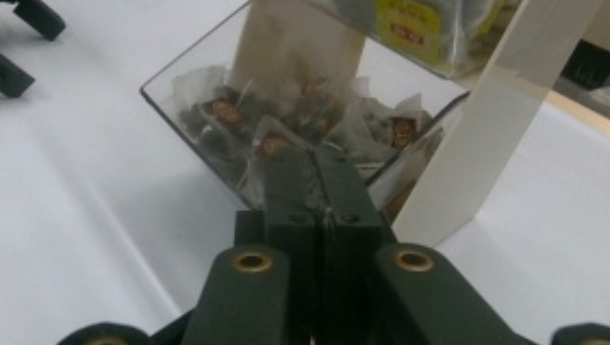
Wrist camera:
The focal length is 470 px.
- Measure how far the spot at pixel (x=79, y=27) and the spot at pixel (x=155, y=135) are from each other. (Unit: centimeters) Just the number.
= 18.0
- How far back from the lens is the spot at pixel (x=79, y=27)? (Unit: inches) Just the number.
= 16.6
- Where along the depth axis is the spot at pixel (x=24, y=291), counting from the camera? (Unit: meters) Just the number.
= 0.226
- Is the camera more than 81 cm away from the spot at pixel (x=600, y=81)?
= Yes
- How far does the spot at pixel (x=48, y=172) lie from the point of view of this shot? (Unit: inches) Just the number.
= 11.2
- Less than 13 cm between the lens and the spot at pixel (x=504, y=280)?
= No
